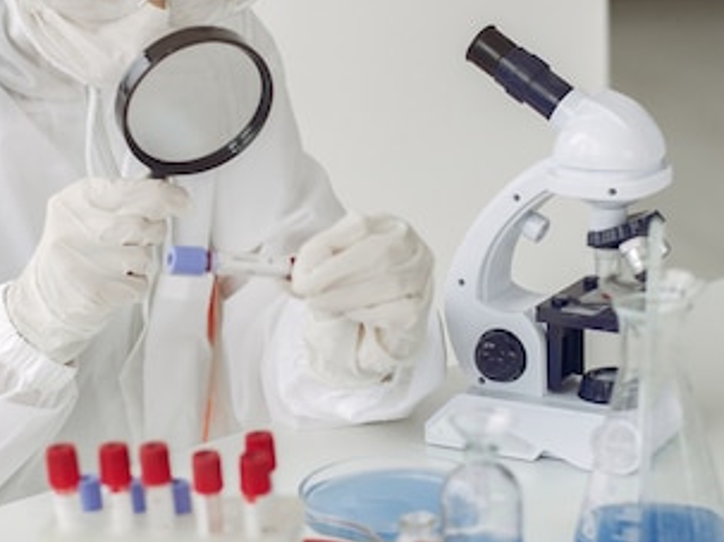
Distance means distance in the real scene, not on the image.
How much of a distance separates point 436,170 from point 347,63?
267 mm

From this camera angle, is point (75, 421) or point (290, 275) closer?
point (290, 275)

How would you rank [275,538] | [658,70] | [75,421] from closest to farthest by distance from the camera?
[275,538] < [75,421] < [658,70]

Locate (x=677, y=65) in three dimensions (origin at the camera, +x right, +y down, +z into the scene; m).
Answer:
(1.12, -0.73, 6.39)

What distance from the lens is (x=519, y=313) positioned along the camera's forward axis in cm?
157

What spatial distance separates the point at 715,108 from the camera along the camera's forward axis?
5.76 metres

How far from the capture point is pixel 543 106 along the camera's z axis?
1.51 m

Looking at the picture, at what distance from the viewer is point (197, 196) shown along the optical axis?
1839mm

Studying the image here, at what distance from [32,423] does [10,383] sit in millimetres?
41

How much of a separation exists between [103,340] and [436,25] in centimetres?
150

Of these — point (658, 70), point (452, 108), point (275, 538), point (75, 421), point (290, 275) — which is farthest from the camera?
point (658, 70)

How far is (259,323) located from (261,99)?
0.38 meters

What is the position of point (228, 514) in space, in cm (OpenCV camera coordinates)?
(-9, 16, 118)

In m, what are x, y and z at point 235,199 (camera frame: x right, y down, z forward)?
(-0.13, -0.08, 1.87)

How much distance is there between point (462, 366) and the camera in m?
1.63

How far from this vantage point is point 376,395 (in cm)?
159

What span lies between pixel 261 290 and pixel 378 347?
329mm

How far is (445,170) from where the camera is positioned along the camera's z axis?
10.6ft

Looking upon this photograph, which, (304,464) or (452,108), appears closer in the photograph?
(304,464)

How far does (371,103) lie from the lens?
314 centimetres

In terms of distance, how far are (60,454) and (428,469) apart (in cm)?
40

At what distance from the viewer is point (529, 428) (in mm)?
1533

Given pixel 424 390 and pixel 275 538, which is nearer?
pixel 275 538
